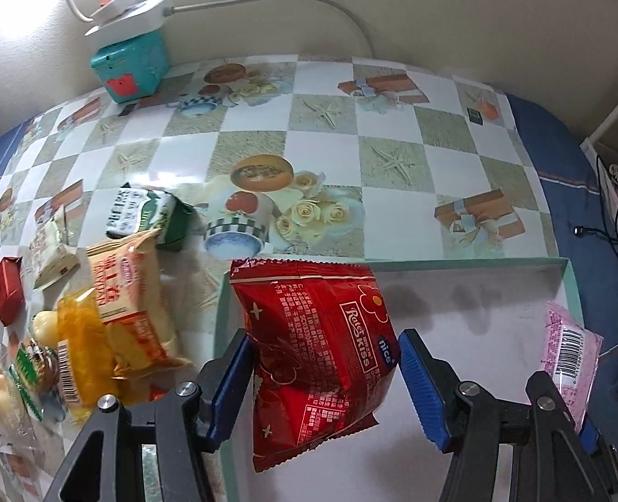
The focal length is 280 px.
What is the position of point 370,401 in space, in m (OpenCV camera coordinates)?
(0.024, 0.060, 0.100)

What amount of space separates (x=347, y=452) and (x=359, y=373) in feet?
0.339

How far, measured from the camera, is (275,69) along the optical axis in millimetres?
284

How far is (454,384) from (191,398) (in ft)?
0.263

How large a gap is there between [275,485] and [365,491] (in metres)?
0.062

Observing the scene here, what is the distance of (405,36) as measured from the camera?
10.49 inches

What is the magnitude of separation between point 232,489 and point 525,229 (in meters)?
0.324

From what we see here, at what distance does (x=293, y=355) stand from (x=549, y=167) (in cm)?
38.0

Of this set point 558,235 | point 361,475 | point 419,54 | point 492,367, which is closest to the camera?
point 361,475

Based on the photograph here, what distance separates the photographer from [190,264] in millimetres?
200

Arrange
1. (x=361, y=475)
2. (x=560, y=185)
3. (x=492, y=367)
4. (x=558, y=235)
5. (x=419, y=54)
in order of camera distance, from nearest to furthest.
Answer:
(x=361, y=475) < (x=492, y=367) < (x=558, y=235) < (x=560, y=185) < (x=419, y=54)

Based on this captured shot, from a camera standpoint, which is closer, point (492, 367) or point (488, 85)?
point (492, 367)

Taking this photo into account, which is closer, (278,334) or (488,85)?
(278,334)

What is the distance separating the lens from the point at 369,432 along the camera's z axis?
0.156 meters

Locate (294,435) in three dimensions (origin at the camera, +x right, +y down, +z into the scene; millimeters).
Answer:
(-7, 70, 90)

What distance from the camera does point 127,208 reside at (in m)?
0.189

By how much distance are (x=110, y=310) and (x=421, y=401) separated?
0.580 feet

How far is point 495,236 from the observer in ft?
0.695

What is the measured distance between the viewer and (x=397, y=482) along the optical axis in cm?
13.9

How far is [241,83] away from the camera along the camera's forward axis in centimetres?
27.9

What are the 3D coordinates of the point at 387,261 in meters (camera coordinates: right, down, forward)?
(0.048, 0.007, 0.170)

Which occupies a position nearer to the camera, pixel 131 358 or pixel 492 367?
pixel 131 358

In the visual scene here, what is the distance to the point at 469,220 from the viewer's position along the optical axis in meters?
0.216
